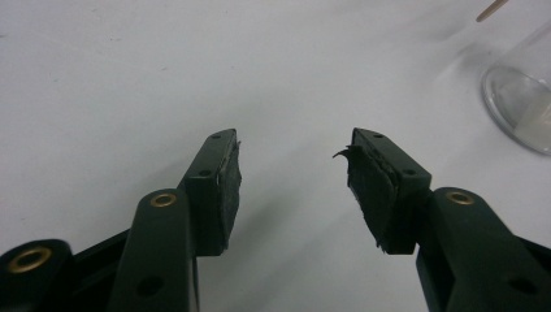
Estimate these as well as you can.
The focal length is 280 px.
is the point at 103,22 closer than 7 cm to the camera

No

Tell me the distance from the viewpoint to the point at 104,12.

16 cm

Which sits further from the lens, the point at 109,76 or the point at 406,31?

The point at 406,31

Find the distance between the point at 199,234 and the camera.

8 cm

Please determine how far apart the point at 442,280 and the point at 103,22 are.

20 cm

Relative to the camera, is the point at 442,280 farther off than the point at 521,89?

No

